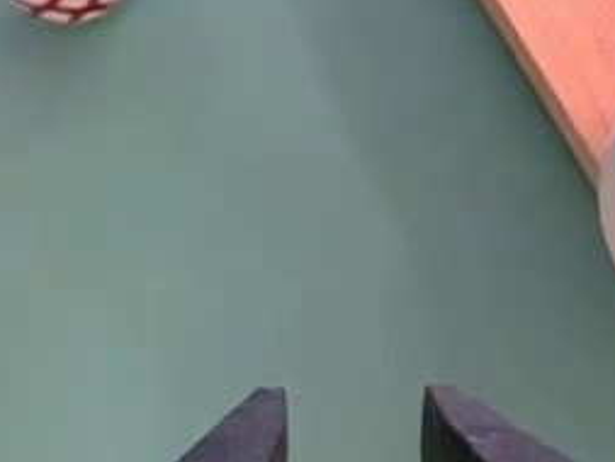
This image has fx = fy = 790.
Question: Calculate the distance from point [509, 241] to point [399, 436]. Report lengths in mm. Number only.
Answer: 82

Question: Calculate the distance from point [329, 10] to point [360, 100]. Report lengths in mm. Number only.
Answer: 46

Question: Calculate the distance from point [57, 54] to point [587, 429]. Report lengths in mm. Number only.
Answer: 268

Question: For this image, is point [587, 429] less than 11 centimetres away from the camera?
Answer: nope

